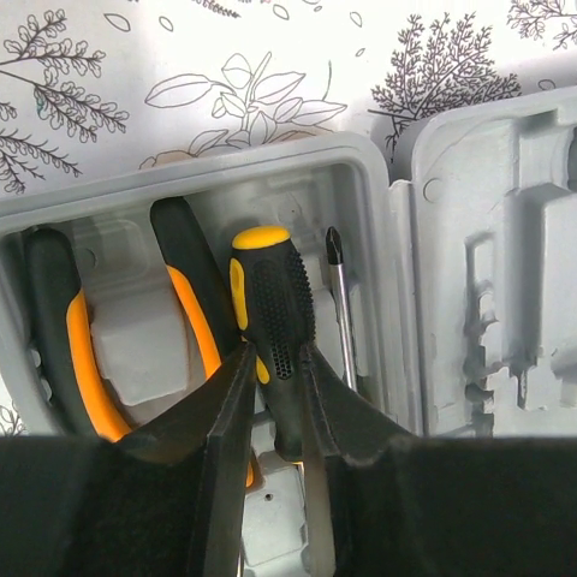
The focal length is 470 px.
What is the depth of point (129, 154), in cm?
14.2
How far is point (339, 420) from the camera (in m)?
0.086
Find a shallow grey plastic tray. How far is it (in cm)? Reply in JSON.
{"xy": [505, 265], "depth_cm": 19.3}
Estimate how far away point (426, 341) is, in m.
0.187
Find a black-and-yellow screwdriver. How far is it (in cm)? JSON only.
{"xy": [267, 273], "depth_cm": 13.5}
